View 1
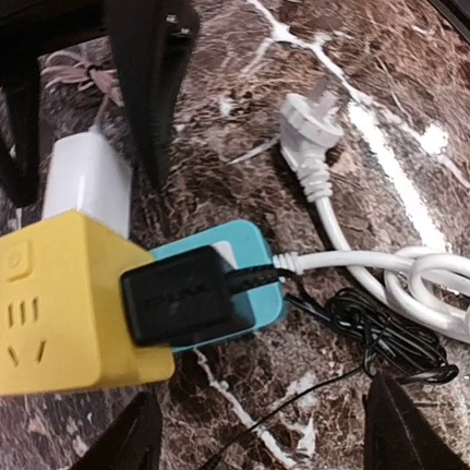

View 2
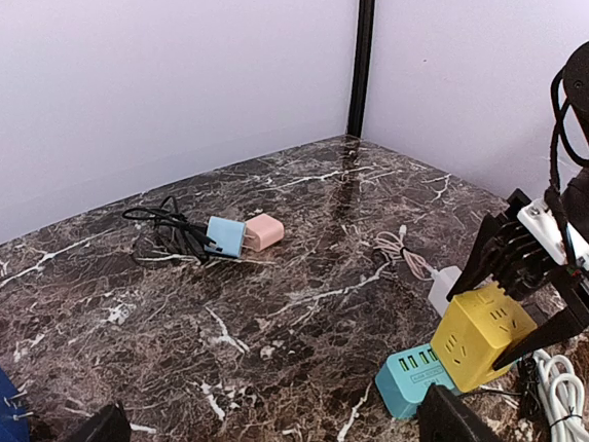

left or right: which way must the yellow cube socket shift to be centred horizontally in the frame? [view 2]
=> Left
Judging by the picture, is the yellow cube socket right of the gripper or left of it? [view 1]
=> Left
